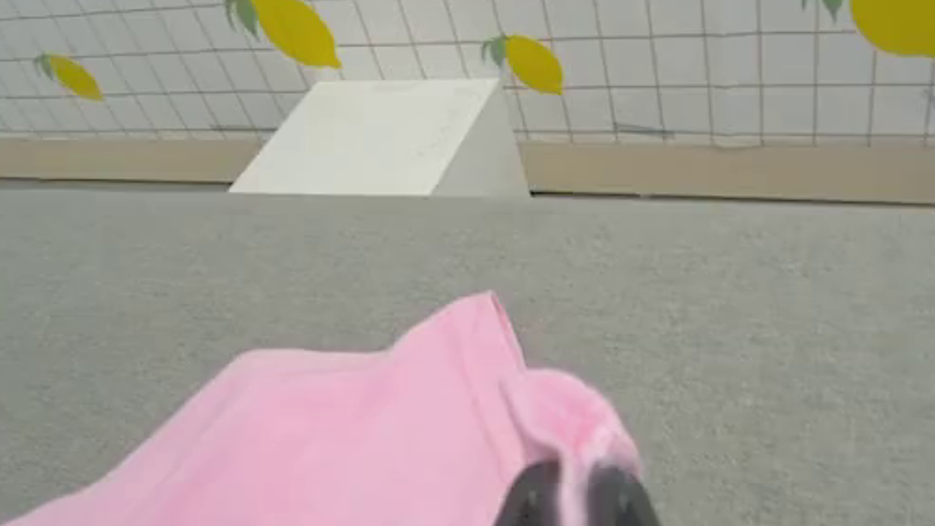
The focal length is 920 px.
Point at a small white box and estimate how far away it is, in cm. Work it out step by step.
Location: (372, 135)
Edge pixels: (271, 138), (512, 138)
Apparent size = 512 - 271 = 241 px
True size ≈ 25.1 cm
Depth = focal length · true size / apparent size = 920 · 25.1 / 241 = 95.8 cm
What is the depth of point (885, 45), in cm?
79.4
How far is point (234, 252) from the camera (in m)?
0.436
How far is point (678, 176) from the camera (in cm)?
96.9
